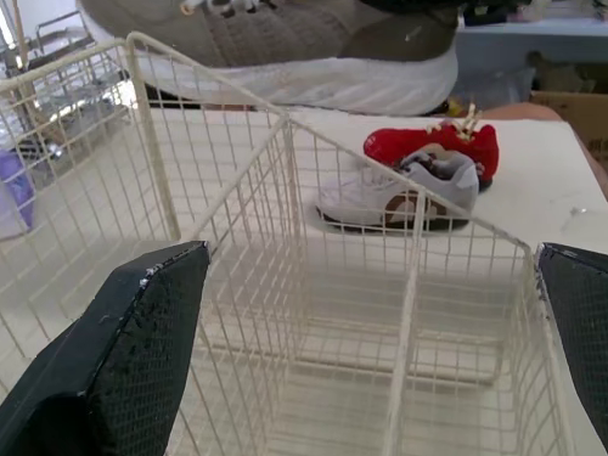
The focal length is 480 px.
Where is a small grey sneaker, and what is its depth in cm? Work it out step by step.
Position in the image: (292, 35)
Edge pixels: (82, 12), (455, 52)
Apparent size = sqrt((455 - 82)^2 + (52 - 12)^2) = 375 px
True size: about 27.2 cm
Depth = focal length * true size / apparent size = 480 * 27.2 / 375 = 34.8 cm
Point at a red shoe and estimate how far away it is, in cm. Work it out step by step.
Position in the image: (386, 145)
Edge pixels: (377, 130), (498, 160)
Apparent size = sqrt((498 - 377)^2 + (160 - 130)^2) = 125 px
True size: about 14.6 cm
Depth = focal length * true size / apparent size = 480 * 14.6 / 125 = 56.1 cm
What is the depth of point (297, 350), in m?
0.35
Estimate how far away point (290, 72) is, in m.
0.34
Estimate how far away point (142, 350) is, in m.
0.07
